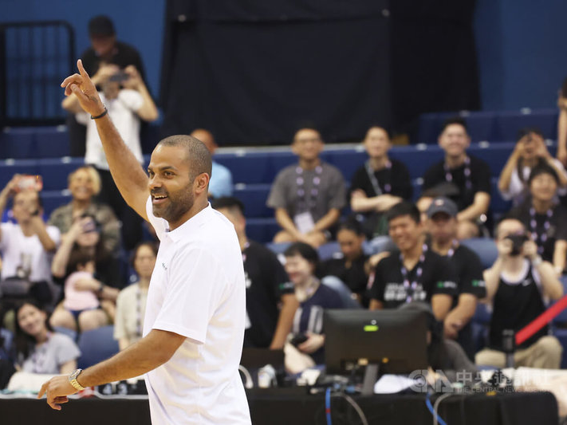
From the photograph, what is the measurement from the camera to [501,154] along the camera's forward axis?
64.4 ft

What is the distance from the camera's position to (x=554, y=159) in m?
18.1

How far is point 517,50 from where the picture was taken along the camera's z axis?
958 inches

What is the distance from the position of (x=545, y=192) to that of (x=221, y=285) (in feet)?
31.7

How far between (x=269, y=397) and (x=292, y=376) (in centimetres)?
151

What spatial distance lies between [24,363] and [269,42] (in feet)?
29.1

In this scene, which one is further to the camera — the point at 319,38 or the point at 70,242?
the point at 319,38

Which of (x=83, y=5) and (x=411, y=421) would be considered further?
(x=83, y=5)

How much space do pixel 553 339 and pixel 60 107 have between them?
12.5 metres

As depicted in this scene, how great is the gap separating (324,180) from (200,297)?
11568 millimetres

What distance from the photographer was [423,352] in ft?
35.4

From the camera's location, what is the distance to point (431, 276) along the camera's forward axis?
12820 millimetres

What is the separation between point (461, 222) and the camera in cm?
1670

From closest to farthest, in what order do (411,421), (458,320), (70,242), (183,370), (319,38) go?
(183,370) → (411,421) → (458,320) → (70,242) → (319,38)

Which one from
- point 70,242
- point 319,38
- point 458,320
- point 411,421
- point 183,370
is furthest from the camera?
point 319,38

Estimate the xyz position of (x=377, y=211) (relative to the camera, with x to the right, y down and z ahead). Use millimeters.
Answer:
(843, -7, 17366)

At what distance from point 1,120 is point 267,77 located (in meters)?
3.50

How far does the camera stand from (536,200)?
52.1 feet

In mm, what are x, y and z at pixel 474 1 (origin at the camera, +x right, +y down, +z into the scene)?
(2350, -2605, 23908)

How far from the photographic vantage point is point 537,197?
15851 mm

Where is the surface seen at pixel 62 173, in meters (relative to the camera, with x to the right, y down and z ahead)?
(-2.29, -0.40, 20.05)

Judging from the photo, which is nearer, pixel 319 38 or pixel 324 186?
pixel 324 186

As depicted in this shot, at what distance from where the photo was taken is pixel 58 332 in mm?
14941
